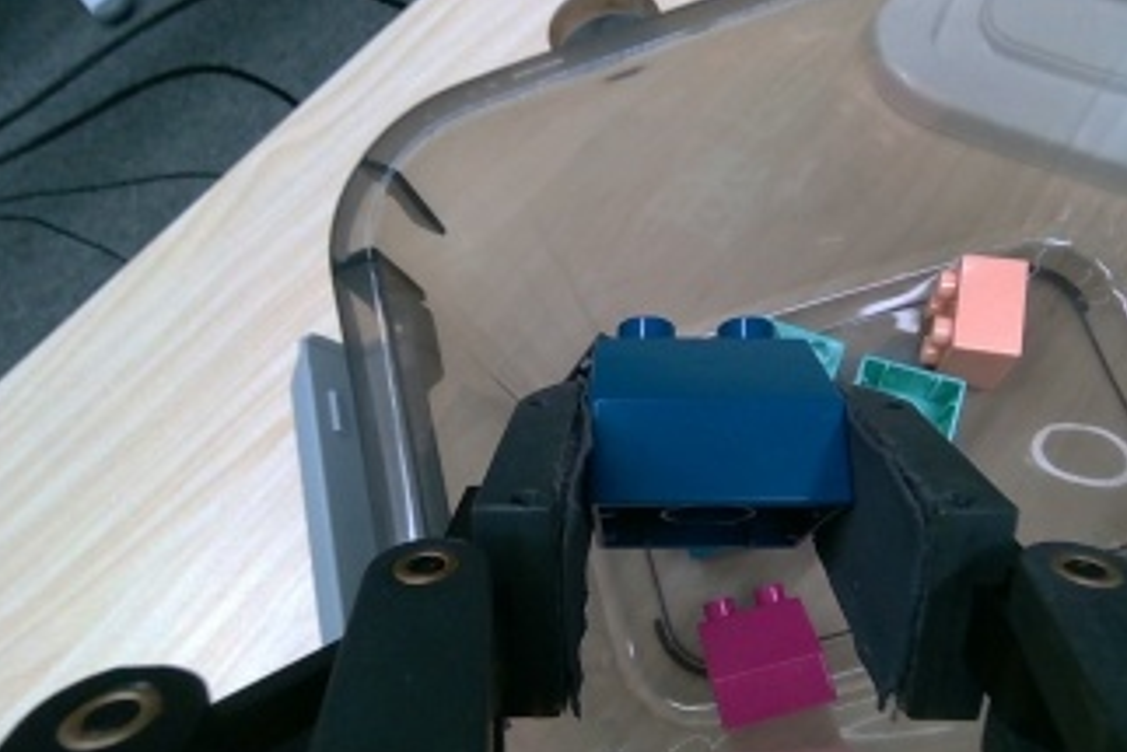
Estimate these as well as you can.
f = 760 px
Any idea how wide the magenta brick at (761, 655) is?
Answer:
3.1cm
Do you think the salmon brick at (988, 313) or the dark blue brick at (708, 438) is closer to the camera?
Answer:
the dark blue brick
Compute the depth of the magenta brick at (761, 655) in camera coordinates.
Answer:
20.5cm
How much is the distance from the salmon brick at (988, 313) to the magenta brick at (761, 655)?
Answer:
12.3cm
